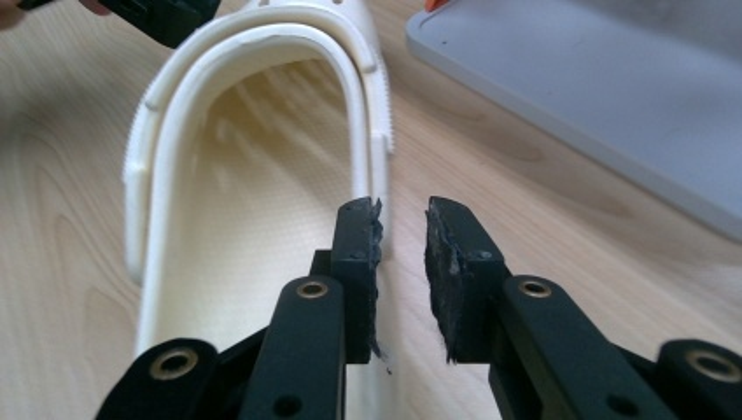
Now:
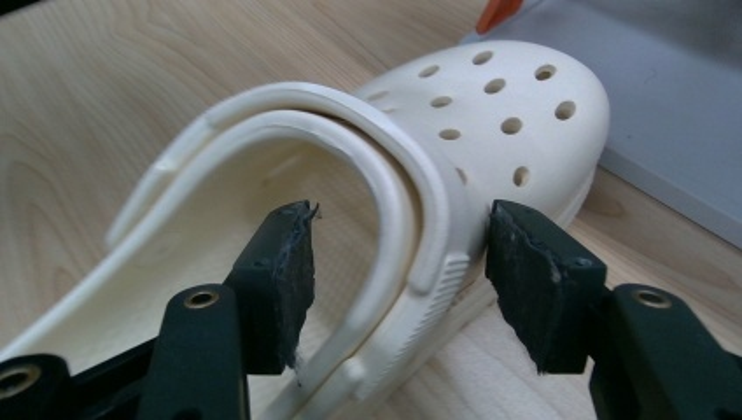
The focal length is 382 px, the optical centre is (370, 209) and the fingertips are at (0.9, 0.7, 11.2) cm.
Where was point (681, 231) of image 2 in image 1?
[589, 172]
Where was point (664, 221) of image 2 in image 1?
[576, 164]
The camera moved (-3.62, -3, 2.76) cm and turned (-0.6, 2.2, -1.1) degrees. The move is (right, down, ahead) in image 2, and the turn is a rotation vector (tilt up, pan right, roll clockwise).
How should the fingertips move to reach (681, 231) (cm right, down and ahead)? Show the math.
Match in image 1: (589, 172)
Lens distortion: small
Corrected for the turn = (589, 172) rotated by (0.6, -2.2, 1.1) degrees = (571, 173)
Shift in x = 571 − 681 = -110 px
Pixels from centre = 571 − 370 = 201 px
Depth = (focal length × move right − pixels from centre × move ahead) ÷ shift = (382 × (-3.62) − 201 × 2.76) ÷ (-110) = (-1382.84 − 554.76) ÷ (-110) = -1937.6 ÷ (-110) = 17.6 cm
Right of the camera ≈ 14.5 cm
Down from the camera ≈ 1.0 cm
From the fingertips = (right, down, depth) − fingertips = (14.5, 1.0, 17.6) − (0.9, 0.7, 11.2) = (13.6, 0.3, 6.4) cm
Between the fingers? no
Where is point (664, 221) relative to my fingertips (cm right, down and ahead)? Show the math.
Match in image 1: (576, 164)
Lens distortion: small
Corrected for the turn = (576, 164) rotated by (0.6, -2.2, 1.1) degrees = (559, 165)
Shift in x = 559 − 664 = -105 px
Pixels from centre = 559 − 370 = 189 px
Depth = (focal length × move right − pixels from centre × move ahead) ÷ shift = (382 × (-3.62) − 189 × 2.76) ÷ (-105) = (-1382.84 − 521.64) ÷ (-105) = -1904.48 ÷ (-105) = 18.1 cm
Right of the camera ≈ 14.1 cm
Down from the camera ≈ 0.6 cm
From the fingertips = (right, down, depth) − fingertips = (14.1, 0.6, 18.1) − (0.9, 0.7, 11.2) = (13.2, -0.1, 6.9) cm
Between the fingers? no
